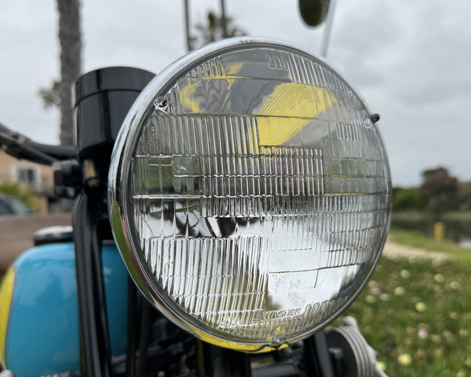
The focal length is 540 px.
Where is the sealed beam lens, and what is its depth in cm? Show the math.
Pixel: (248, 194)
Endpoints: (241, 42), (259, 348)
Size in the image = √((259 - 241)² + (348 - 42)²) = 307 px
Physical size ≈ 18.2 cm
Distance from the camera = focal length × physical size / size in the image = 540 × 18.2 / 307 = 32.0 cm
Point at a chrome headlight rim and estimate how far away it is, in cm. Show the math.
Pixel: (122, 192)
Endpoints: (176, 61), (197, 336)
Size in the image = √((197 - 176)² + (336 - 61)²) = 276 px
Physical size ≈ 15.8 cm
Distance from the camera = focal length × physical size / size in the image = 540 × 15.8 / 276 = 30.9 cm
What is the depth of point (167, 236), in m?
0.310
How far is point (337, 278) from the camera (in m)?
0.340
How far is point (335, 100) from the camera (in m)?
0.341
